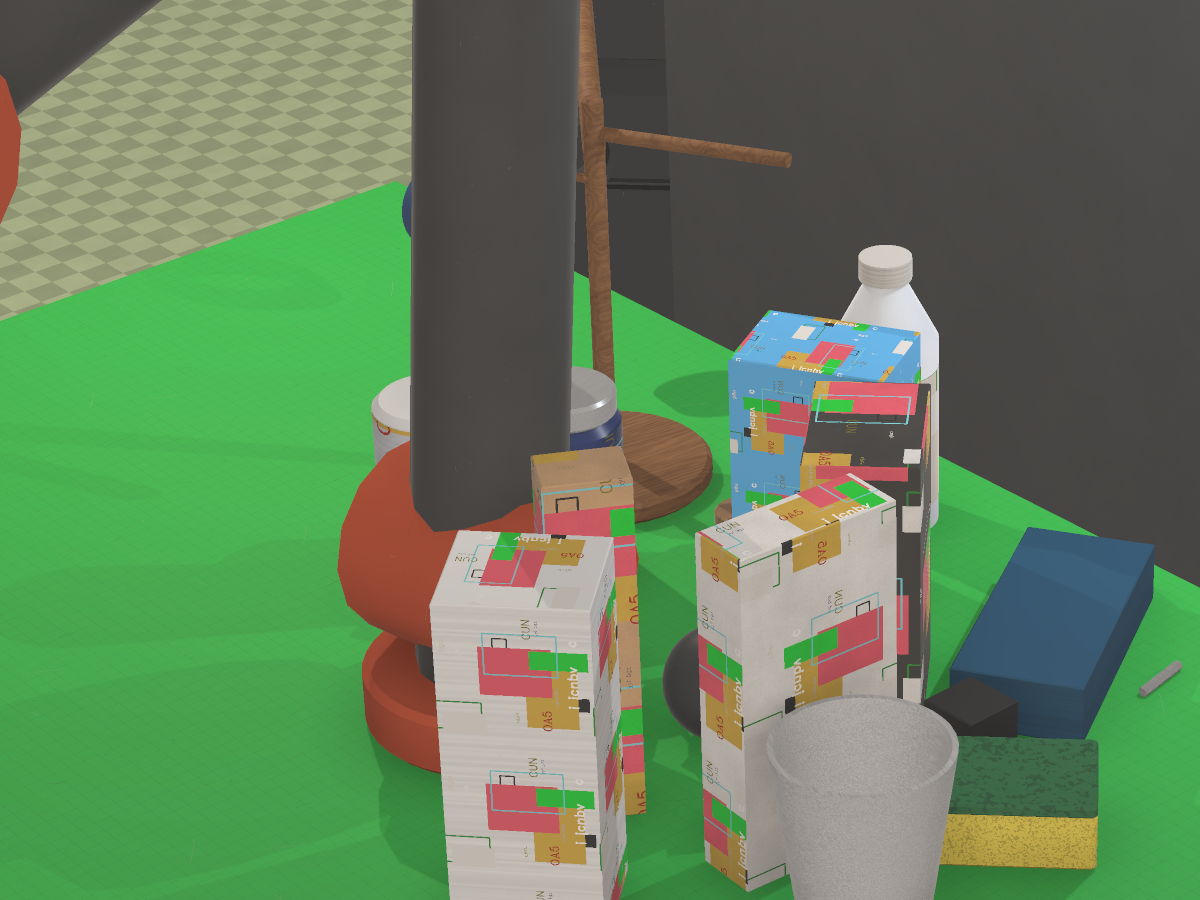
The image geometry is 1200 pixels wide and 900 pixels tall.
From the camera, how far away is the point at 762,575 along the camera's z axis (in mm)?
1844

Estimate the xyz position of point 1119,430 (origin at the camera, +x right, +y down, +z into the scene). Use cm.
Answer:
(34.3, -1.3, 256.9)

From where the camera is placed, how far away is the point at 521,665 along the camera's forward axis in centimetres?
181.1

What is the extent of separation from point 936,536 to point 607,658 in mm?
426

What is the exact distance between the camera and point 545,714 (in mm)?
1822

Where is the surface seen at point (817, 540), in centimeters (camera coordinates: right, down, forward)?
(10.4, 4.3, 185.7)

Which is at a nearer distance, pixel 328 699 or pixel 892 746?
pixel 892 746

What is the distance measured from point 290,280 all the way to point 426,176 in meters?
0.648

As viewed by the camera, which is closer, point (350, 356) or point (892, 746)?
point (892, 746)

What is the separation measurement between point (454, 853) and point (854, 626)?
0.223 metres

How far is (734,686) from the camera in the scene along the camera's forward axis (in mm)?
1871

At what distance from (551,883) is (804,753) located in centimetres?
13.8

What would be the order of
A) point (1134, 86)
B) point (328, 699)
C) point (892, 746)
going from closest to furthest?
point (892, 746), point (328, 699), point (1134, 86)

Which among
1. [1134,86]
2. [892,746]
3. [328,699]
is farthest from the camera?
[1134,86]

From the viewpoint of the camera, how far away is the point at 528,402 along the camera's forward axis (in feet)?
6.432

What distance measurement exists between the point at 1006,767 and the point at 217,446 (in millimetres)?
622

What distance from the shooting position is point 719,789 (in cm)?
191.3

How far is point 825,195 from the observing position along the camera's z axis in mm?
2736

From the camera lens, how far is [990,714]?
6.541 feet

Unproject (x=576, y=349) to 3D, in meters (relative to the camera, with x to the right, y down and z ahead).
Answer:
(-0.015, -0.063, 2.455)

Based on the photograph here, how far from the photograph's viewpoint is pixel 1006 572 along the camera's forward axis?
2118mm

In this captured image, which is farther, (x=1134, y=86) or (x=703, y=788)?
(x=1134, y=86)

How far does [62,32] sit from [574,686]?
399 millimetres
